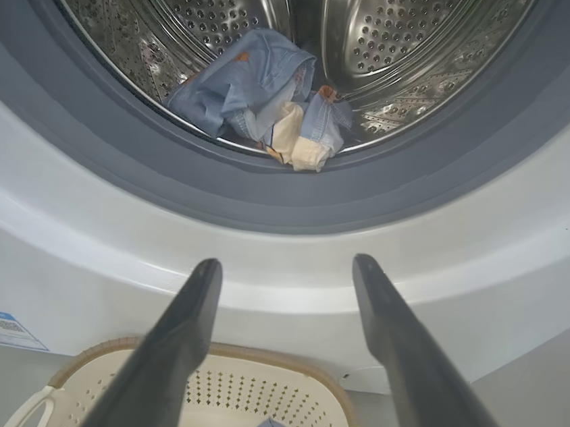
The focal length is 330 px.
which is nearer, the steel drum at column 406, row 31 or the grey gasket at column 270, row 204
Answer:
Closer: the grey gasket
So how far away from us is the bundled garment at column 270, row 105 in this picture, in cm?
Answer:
27.1 centimetres, roughly.
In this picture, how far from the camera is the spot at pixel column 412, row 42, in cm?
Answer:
The camera is 45.2 centimetres from the spot at pixel column 412, row 42.
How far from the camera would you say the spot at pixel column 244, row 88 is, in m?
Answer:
Roughly 0.277 metres from the viewpoint.
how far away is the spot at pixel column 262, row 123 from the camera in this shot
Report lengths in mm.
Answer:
About 267 millimetres from the camera.
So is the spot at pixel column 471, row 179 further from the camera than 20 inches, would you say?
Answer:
no
